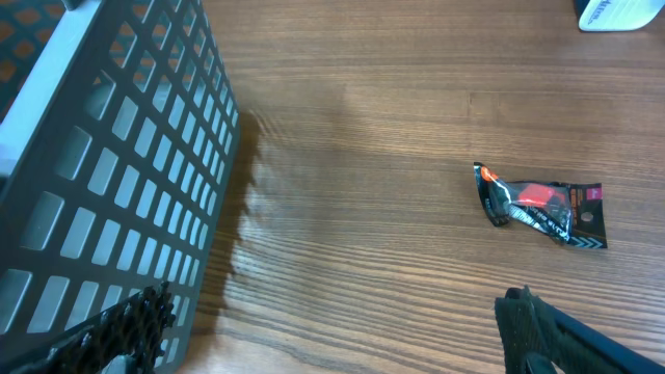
The estimated depth of the spot at pixel column 340, row 358 from the camera is 34 centimetres.
The spot at pixel column 37, row 138 and the spot at pixel column 583, row 59 sit about 57 centimetres from each other.
The spot at pixel column 28, row 344 lies at roughly 16 centimetres from the camera.
Seen from the camera, the spot at pixel column 37, row 138 lies at a depth of 13 centimetres.
